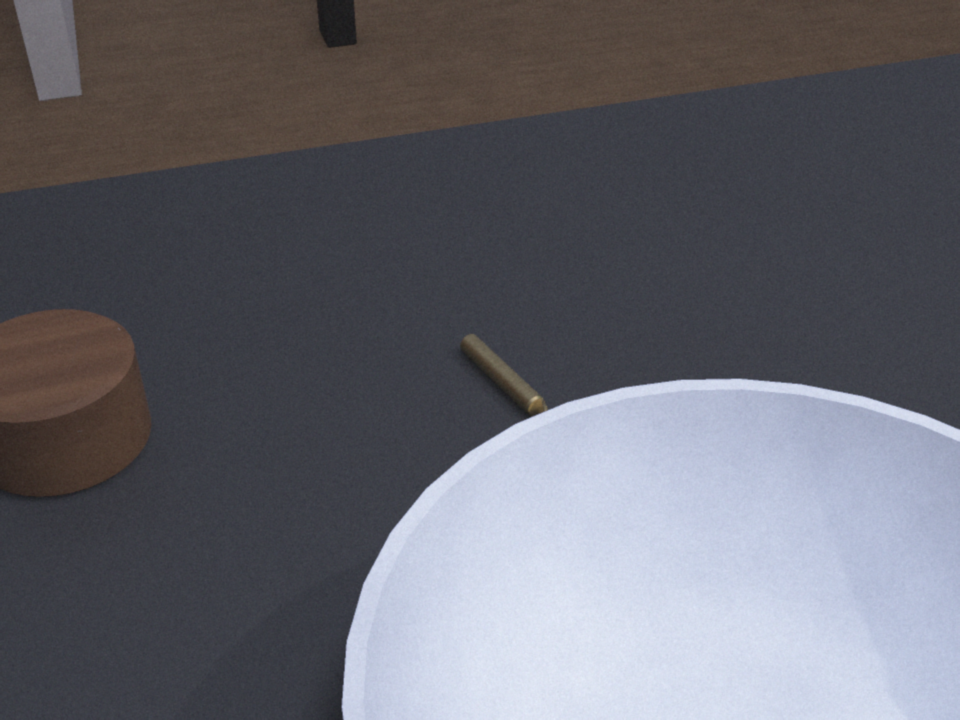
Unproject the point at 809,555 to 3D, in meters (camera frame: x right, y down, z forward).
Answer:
(0.063, 0.037, 0.224)

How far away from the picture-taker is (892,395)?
283mm

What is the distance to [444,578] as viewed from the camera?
201mm

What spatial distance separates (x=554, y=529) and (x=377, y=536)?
4.6cm

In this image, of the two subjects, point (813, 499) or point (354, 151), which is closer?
point (813, 499)

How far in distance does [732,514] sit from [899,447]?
3.3 centimetres

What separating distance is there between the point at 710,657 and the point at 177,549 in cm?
11.0

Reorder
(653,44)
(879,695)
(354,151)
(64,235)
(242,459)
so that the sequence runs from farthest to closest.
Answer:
1. (653,44)
2. (354,151)
3. (64,235)
4. (242,459)
5. (879,695)

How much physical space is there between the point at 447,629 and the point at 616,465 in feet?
0.15

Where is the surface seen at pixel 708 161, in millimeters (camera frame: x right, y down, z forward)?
(72, -63, 374)

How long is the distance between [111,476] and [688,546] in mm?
126

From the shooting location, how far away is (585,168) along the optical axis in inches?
14.57

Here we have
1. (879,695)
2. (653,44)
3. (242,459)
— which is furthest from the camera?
(653,44)

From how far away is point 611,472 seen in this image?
223 mm

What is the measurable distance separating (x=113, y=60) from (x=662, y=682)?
2281mm

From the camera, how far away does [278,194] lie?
35.8cm

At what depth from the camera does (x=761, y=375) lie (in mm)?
290

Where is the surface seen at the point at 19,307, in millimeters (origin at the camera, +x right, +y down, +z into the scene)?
(-122, -14, 313)

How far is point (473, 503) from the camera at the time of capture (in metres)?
0.21

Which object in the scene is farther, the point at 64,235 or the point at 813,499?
the point at 64,235

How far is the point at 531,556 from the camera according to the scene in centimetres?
21.6

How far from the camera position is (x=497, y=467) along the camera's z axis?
0.21 m
